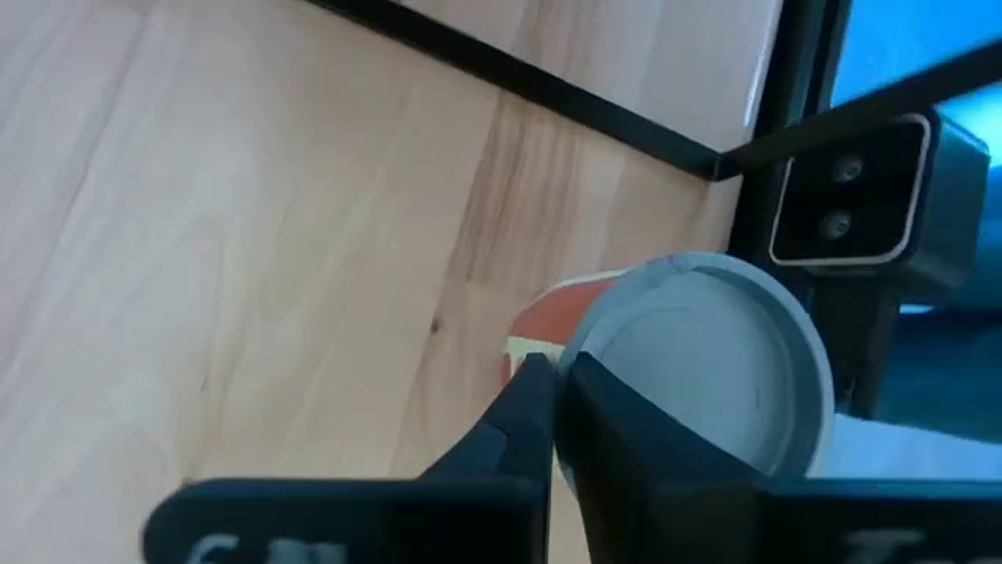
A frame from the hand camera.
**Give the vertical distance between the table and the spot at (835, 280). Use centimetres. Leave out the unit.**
2

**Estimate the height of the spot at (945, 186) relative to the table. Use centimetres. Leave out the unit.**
4

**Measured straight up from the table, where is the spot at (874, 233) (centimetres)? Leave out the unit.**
3

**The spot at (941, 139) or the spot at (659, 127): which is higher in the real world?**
spot at (941, 139)

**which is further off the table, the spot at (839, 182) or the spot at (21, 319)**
spot at (839, 182)

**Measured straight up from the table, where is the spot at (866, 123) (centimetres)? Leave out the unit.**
3

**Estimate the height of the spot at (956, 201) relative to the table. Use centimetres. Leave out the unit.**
4

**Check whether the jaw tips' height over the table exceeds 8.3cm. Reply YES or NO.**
NO

